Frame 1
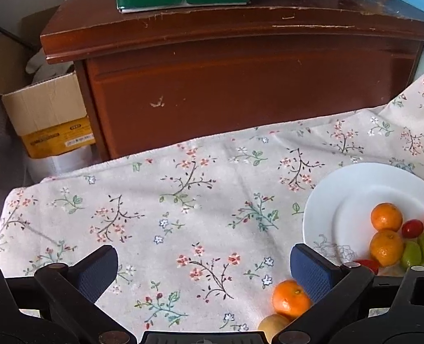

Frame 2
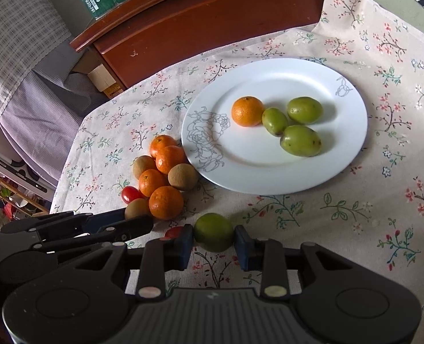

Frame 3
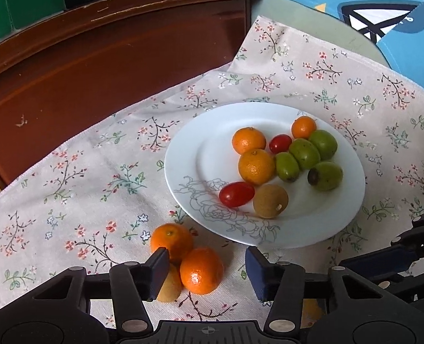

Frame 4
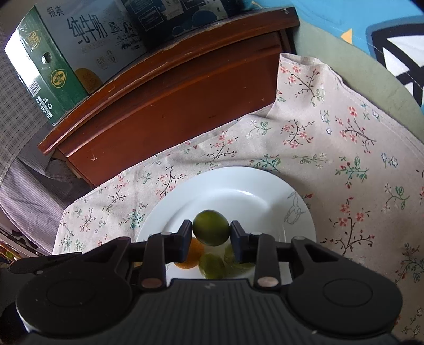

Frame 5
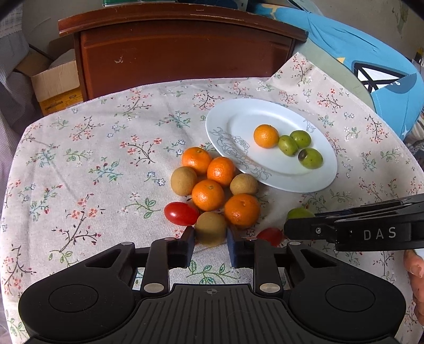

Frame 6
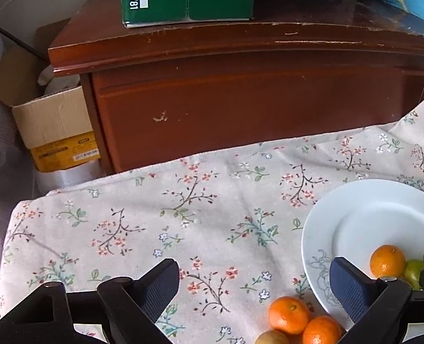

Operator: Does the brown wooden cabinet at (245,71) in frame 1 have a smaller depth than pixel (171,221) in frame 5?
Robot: No.
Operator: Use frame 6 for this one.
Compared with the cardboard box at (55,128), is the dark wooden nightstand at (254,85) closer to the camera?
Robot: Yes.
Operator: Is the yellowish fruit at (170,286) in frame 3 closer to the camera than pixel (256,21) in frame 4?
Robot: Yes.
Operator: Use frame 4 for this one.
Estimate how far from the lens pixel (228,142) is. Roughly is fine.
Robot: Around 30 centimetres.
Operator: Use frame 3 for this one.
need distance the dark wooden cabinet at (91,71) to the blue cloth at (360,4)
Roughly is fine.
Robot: Around 36 centimetres.
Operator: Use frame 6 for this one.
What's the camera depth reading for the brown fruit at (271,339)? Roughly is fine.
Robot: Around 20 centimetres.
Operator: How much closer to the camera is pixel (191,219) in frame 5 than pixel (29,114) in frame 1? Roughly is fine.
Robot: 22 centimetres.
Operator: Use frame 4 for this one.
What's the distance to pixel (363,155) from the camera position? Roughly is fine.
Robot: Around 17 centimetres.
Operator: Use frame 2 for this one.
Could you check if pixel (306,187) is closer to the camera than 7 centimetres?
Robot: No.
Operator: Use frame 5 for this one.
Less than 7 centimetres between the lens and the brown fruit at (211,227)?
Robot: No.
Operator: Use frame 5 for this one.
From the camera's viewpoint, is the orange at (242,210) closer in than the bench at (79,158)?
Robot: Yes.
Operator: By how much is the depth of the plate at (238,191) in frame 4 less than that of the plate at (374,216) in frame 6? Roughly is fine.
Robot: 7 centimetres.
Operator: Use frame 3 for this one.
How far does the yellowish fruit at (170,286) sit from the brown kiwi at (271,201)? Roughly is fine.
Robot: Around 10 centimetres.
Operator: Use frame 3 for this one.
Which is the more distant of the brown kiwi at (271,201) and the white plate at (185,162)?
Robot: The white plate.
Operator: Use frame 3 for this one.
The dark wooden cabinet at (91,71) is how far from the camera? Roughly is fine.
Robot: Around 26 centimetres.
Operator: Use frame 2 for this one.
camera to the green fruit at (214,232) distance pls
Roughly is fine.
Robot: Around 13 centimetres.
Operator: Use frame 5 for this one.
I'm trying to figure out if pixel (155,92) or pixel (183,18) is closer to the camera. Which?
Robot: Pixel (183,18).
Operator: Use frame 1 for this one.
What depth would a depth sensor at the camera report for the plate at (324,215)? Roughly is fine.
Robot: Around 28 centimetres.
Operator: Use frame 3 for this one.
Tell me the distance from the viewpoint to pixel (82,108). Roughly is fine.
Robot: Around 28 centimetres.
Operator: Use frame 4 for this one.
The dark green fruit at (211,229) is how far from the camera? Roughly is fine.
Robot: Around 14 centimetres.
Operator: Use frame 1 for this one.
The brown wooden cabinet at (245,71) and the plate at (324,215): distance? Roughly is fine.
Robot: Around 17 centimetres.
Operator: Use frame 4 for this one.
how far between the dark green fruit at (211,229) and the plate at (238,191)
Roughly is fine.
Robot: Around 10 centimetres.
